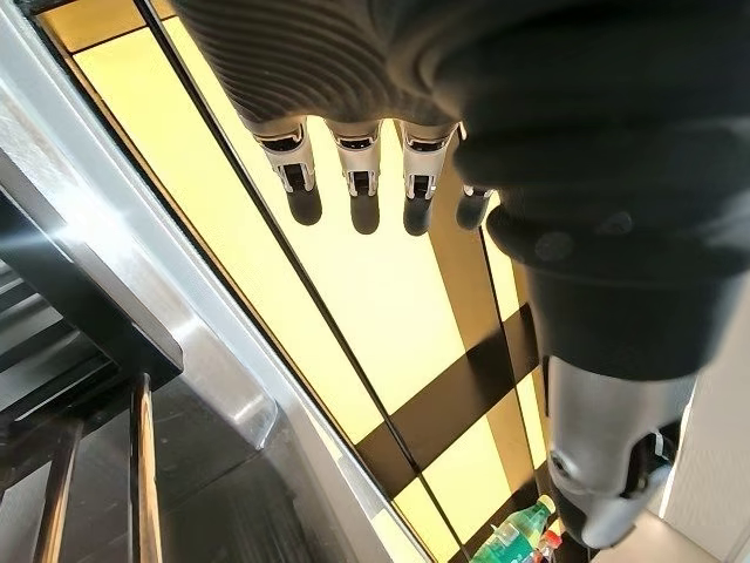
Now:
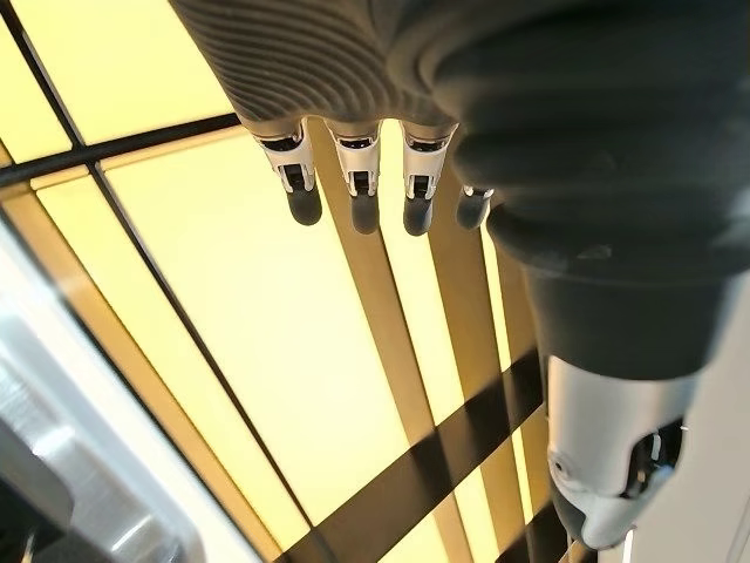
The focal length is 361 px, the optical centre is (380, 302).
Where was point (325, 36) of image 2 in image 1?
on the gripper
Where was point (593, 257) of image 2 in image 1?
on the gripper
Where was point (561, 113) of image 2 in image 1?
on the gripper
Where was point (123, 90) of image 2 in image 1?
out of view
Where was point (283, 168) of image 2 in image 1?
on the gripper
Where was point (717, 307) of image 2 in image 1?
on the gripper
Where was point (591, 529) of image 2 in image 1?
on the gripper
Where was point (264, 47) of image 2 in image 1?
on the gripper
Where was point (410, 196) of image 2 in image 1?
on the gripper
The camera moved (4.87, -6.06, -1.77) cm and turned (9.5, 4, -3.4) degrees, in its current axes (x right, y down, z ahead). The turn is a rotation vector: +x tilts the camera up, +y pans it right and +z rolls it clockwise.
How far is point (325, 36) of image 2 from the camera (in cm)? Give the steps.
In image 1: it moves with the camera, so can't triangulate
Estimated depth ≈ 5.0 cm
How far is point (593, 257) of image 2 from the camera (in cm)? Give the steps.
In image 1: it moves with the camera, so can't triangulate
Estimated depth ≈ 5.0 cm
